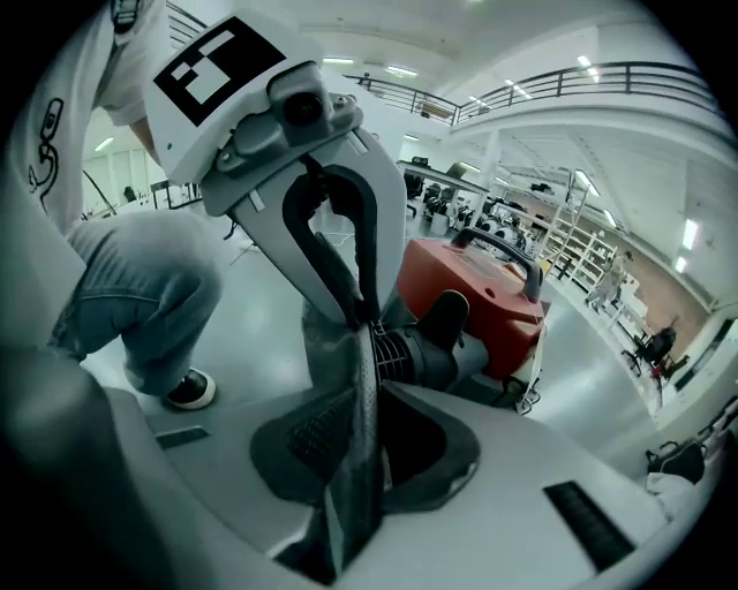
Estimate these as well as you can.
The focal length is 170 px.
Of the grey dust bag near <328, 345> and the spot at <423, 305>, the more distant from the viewpoint is the spot at <423, 305>.
Measured in 3D, the distance from the spot at <443, 219> to the spot at <423, 305> is 96.8 in.
Of the spot at <407, 258> and the spot at <415, 345>, the one in front from the camera's view is the spot at <415, 345>.
Comparing the spot at <443, 219> with the spot at <392, 334>, the object at greater depth is the spot at <443, 219>.
The distance from the grey dust bag near <328, 345> to the spot at <434, 236> is 93.5 in.
